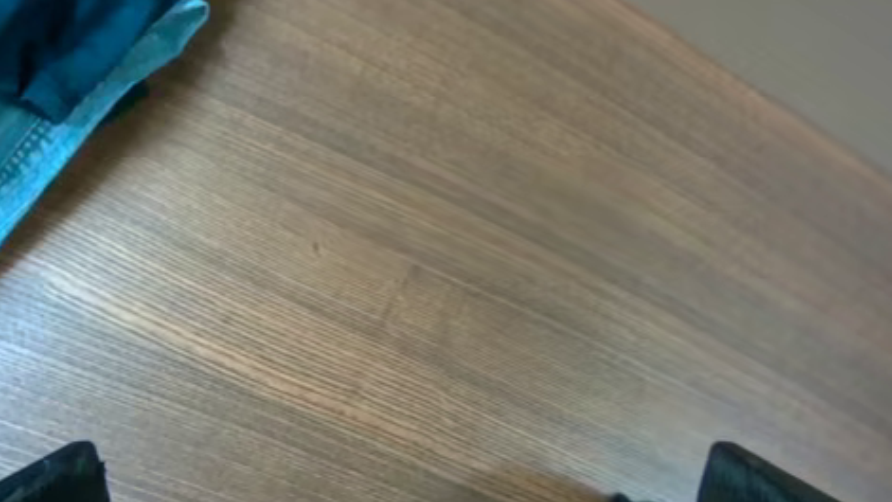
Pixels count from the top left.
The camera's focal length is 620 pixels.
- Forward distance along the gripper's axis, fingertips to the dark blue garment at pixel column 0, row 2 (centimetres)?
= 17.7
- Left of the end effector or right of it, where's the dark blue garment at pixel column 0, row 2?
= left
- In the tool frame, what's the up-or-down component of the offset to the dark blue garment at pixel column 0, row 2 from the tool axis (centimetres)?
= 5.7 up
